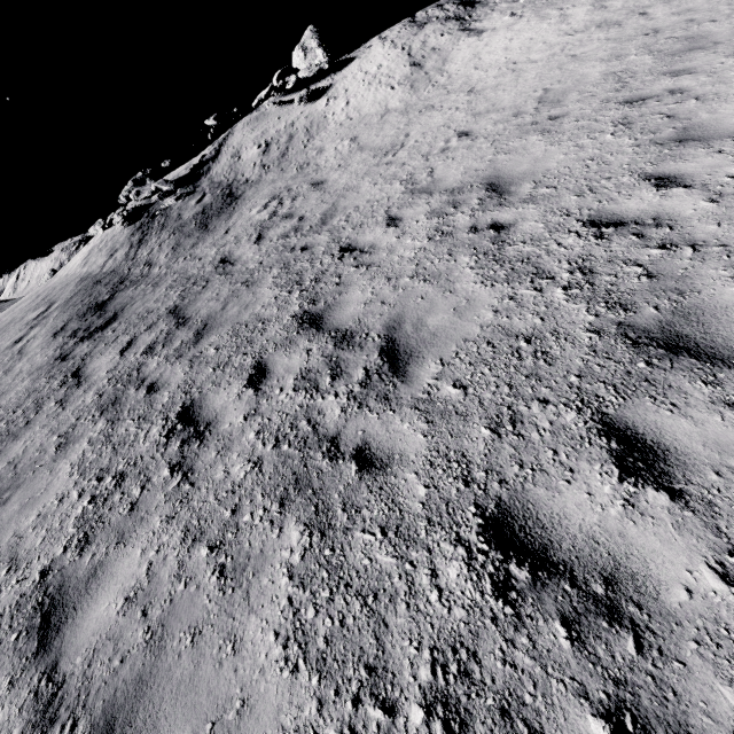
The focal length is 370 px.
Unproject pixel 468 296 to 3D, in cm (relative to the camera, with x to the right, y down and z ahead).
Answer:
(125, -87, 452)

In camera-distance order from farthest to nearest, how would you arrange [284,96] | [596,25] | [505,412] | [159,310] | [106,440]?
[284,96] → [596,25] → [159,310] → [106,440] → [505,412]

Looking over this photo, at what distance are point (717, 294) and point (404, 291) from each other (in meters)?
3.23

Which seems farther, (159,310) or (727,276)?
(159,310)

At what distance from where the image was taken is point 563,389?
3096 mm

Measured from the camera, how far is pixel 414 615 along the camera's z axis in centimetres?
229

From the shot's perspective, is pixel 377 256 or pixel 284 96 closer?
pixel 377 256

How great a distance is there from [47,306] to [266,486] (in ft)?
43.5

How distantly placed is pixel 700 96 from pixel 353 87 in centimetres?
1472

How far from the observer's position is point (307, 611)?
252 cm

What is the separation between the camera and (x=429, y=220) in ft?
21.4

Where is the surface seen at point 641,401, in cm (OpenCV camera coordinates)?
(208, 26, 278)

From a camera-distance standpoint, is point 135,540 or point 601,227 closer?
point 135,540

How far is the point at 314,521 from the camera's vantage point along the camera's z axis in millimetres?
3016

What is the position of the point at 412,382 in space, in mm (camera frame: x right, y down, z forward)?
(467, 160, 3787)

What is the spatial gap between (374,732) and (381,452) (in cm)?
178

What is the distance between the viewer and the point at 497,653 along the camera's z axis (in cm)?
203

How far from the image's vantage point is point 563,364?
3283mm

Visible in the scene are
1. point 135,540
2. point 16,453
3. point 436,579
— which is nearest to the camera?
point 436,579

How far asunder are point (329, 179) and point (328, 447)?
10012 mm

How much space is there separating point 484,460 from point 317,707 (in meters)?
1.89

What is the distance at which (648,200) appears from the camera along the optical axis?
14.9 feet

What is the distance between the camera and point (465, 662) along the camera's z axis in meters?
2.05
